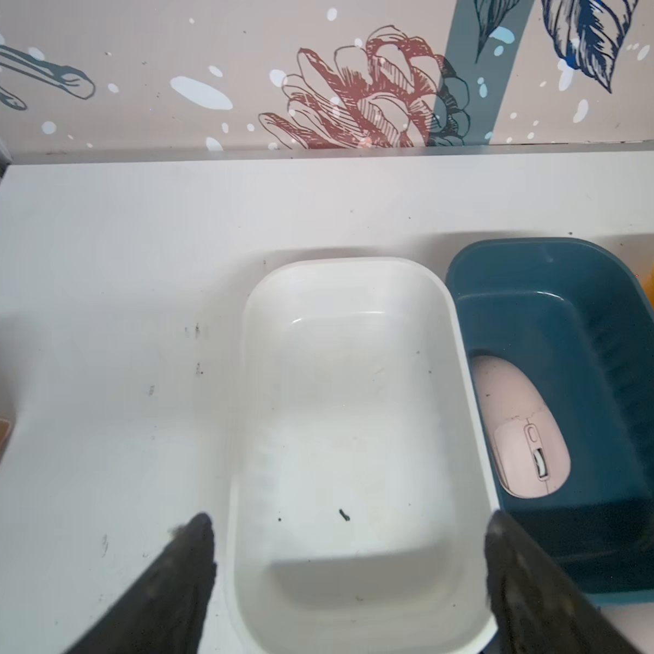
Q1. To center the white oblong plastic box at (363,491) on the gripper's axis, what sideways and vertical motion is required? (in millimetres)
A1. Right: 12 millimetres; down: 150 millimetres

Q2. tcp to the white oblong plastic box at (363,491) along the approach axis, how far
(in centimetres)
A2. 13.4 centimetres

